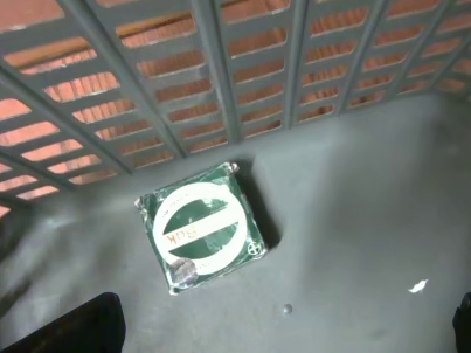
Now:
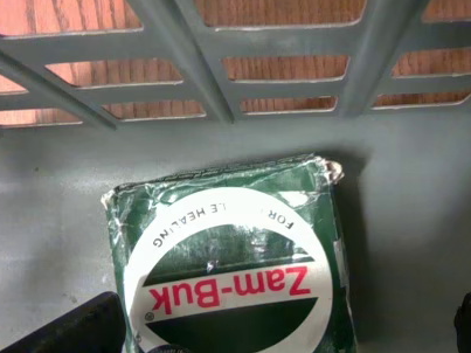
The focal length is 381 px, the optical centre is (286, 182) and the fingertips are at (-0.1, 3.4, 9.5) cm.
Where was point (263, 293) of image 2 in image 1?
[215, 225]
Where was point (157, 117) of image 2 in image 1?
[150, 163]
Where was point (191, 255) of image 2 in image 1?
[180, 217]
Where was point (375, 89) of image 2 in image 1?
[239, 128]
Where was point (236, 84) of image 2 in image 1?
[184, 139]
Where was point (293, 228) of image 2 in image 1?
[221, 194]
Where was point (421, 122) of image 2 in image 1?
[271, 138]
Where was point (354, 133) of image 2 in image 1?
[243, 151]
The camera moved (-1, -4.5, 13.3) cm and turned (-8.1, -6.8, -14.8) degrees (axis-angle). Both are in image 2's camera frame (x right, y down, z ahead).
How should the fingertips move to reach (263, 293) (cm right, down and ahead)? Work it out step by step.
Match in image 1: (215, 225)
Lens distortion: small
With the camera's turn undone = (215, 225) rotated by (8.1, 6.8, 14.8) degrees = (259, 158)
Disparity in y = 158 - 293 = -135 px
Pixels from centre = 158 - 182 = -24 px
Depth = (focal length × move down - pixels from centre × move ahead) / disparity = (381 × (-4.5) - (-24) × 13.3) / (-135) = (-1714.5 - (-319.2)) / (-135) = -1395.3 / (-135) = 10.3 cm
Right of the camera = (x - centre x) × depth / focal length = (263 - 286) × 10.3 / 381 = -0.6 cm
Down from the camera = (y - centre y) × depth / focal length = (293 - 182) × 10.3 / 381 = 3.0 cm
Offset = (right, down, depth) - fingertips = (-0.6, 3.0, 10.3) - (-0.1, 3.4, 9.5) = (-0.5, -0.4, 0.8) cm
Would closing now pinch that exact spot? maybe
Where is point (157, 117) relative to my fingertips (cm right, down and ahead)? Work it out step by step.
Match in image 1: (150, 163)
Lens distortion: small
With the camera's turn undone = (150, 163) rotated by (8.1, 6.8, 14.8) degrees = (212, 82)
Disparity in x = 212 - 157 = 55 px
Pixels from centre = 212 - 286 = -74 px
Depth = (focal length × move right - pixels from centre × move ahead) / disparity = (381 × (-1) - (-74) × 13.3) / 55 = (-381 - (-984.2)) / 55 = 603.2 / 55 = 11.0 cm
Right of the camera = (x - centre x) × depth / focal length = (157 - 286) × 11.0 / 381 = -3.7 cm
Down from the camera = (y - centre y) × depth / focal length = (117 - 182) × 11.0 / 381 = -1.9 cm
Offset = (right, down, depth) - fingertips = (-3.7, -1.9, 11.0) - (-0.1, 3.4, 9.5) = (-3.6, -5.3, 1.5) cm
Would closing now pinch that exact spot? no
